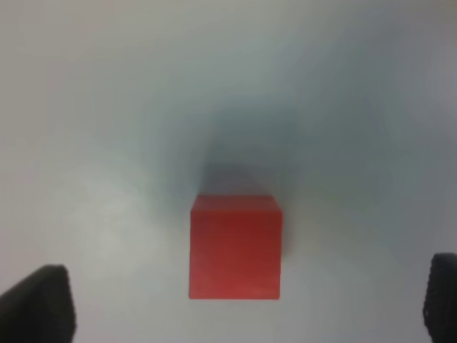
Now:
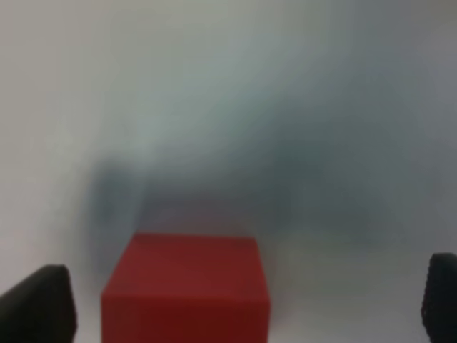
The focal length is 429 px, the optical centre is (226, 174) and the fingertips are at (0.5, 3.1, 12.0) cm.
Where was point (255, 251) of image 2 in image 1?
[272, 201]
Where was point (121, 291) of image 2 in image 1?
[200, 209]
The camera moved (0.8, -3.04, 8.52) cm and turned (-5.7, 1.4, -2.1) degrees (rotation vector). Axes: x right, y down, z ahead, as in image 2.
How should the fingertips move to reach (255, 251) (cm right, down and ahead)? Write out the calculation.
In image 1: (272, 201)
Lens distortion: small
Corrected for the turn = (272, 201) rotated by (5.7, -1.4, 2.1) degrees = (261, 160)
Disparity in y = 160 - 251 = -91 px
Pixels from centre = 160 - 174 = -14 px
Depth = (focal length · move down - pixels from centre · move ahead) / disparity = (429 · (-3.04) - (-14) · 8.52) / (-91) = (-1304.16 - (-119.28)) / (-91) = -1184.88 / (-91) = 13.0 cm
Right of the camera = (x - centre x) · depth / focal length = (255 - 226) · 13.0 / 429 = 0.9 cm
Down from the camera = (y - centre y) · depth / focal length = (251 - 174) · 13.0 / 429 = 2.3 cm
From the fingertips = (right, down, depth) - fingertips = (0.9, 2.3, 13.0) - (0.5, 3.1, 12.0) = (0.4, -0.8, 1.0) cm
Between the fingers? maybe
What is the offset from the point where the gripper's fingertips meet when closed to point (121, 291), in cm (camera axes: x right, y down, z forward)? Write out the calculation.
In image 1: (200, 209)
Lens distortion: small
Corrected for the turn = (200, 209) rotated by (5.7, -1.4, 2.1) degrees = (189, 165)
Disparity in y = 165 - 291 = -126 px
Pixels from centre = 165 - 174 = -9 px
Depth = (focal length · move down - pixels from centre · move ahead) / disparity = (429 · (-3.04) - (-9) · 8.52) / (-126) = (-1304.16 - (-76.68)) / (-126) = -1227.48 / (-126) = 9.7 cm
Right of the camera = (x - centre x) · depth / focal length = (121 - 226) · 9.7 / 429 = -2.4 cm
Down from the camera = (y - centre y) · depth / focal length = (291 - 174) · 9.7 / 429 = 2.6 cm
From the fingertips = (right, down, depth) - fingertips = (-2.4, 2.6, 9.7) - (0.5, 3.1, 12.0) = (-2.9, -0.5, -2.3) cm
Between the fingers? maybe
